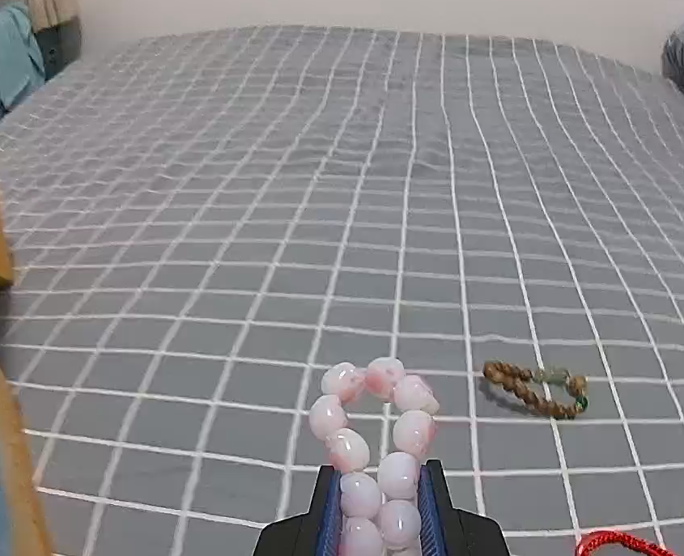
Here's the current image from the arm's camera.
> Tell me the distance from the viewpoint to the surface at (561, 415). (Unit: centimeters) Answer in a sentence.
I'd say 27 centimeters.
> Tell which is farther away: the surface at (623, 189) or the surface at (82, 330). Answer in a sentence.
The surface at (623, 189), it's more distant.
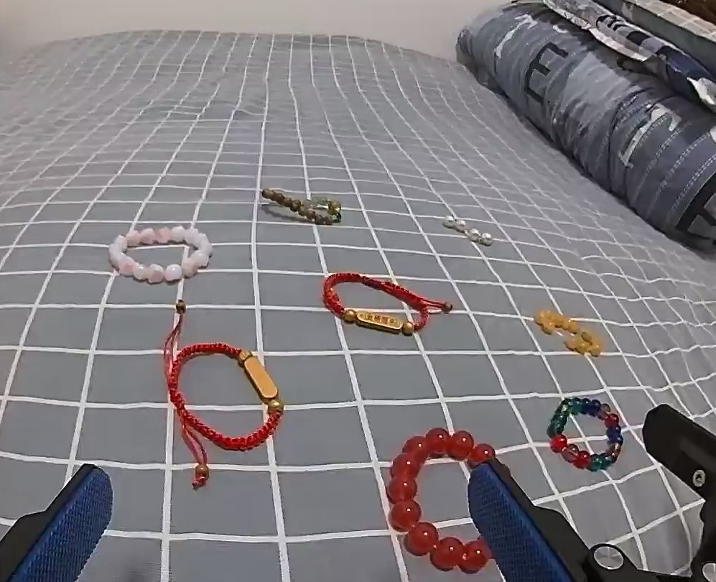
> Tell me the distance from the viewpoint to the surface at (315, 75). (Unit: centimeters) Answer in a sentence.
I'd say 89 centimeters.
> Tell which is farther away: the surface at (96, 578) or the surface at (163, 338). Answer in a sentence.
The surface at (163, 338), it's more distant.
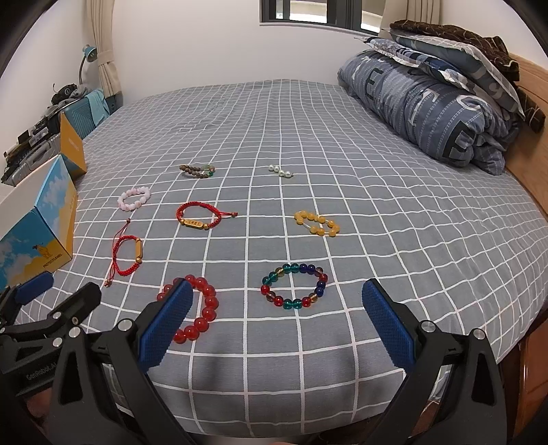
> Tell me the distance from the viewpoint to the surface at (238, 312). (Unit: centimeters) Answer in a sentence.
I'd say 19 centimeters.
> Tell which is farther away: the surface at (388, 116) or the surface at (360, 362). Answer in a sentence.
The surface at (388, 116), it's more distant.
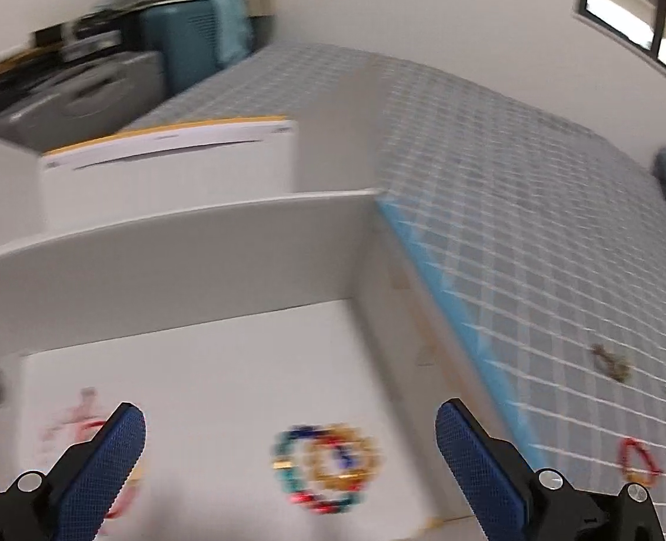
> Tell me the distance from the viewpoint to the surface at (339, 83). (Unit: centimeters) Answer in a sentence.
I'd say 32 centimeters.
> Tell which is farther away: the surface at (180, 221) or the surface at (407, 410). Answer in a sentence.
The surface at (407, 410), it's more distant.
